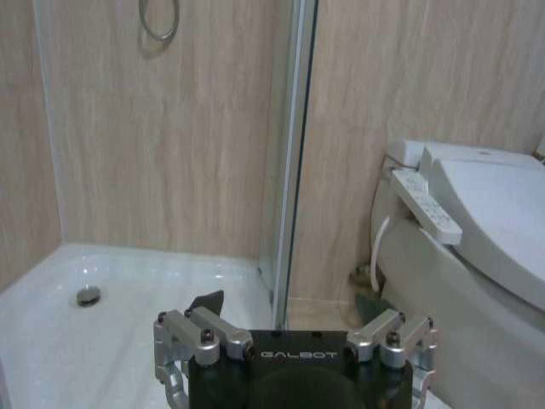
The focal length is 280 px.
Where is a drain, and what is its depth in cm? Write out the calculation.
Position in the image: (88, 296)
Edges: (76, 296), (100, 296)
Apparent size = 100 - 76 = 24 px
Actual size ≈ 7.7 cm
Distance from the camera = focal length · actual size / apparent size = 280 · 7.7 / 24 = 89.8 cm
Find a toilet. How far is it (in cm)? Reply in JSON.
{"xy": [477, 212], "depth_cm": 69.7}
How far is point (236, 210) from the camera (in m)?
1.112
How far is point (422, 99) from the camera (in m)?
1.091
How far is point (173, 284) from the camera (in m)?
1.045
